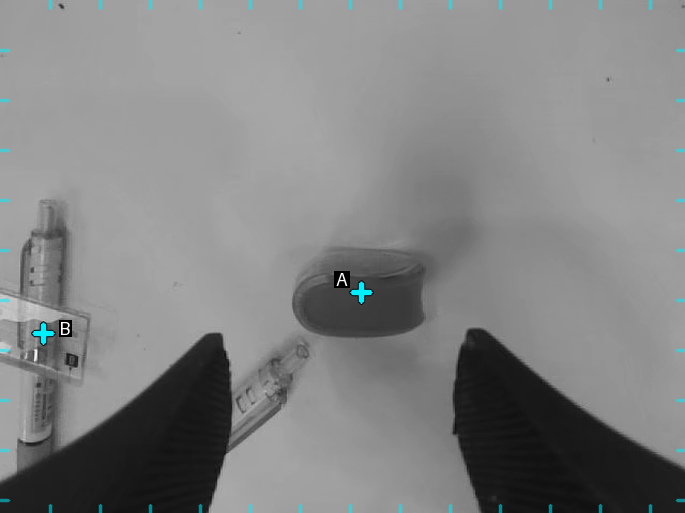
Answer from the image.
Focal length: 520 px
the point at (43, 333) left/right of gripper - left
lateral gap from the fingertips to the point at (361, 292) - 0.7 cm to the right
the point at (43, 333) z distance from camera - 19.5 cm
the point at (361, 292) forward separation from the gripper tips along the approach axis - 2.9 cm
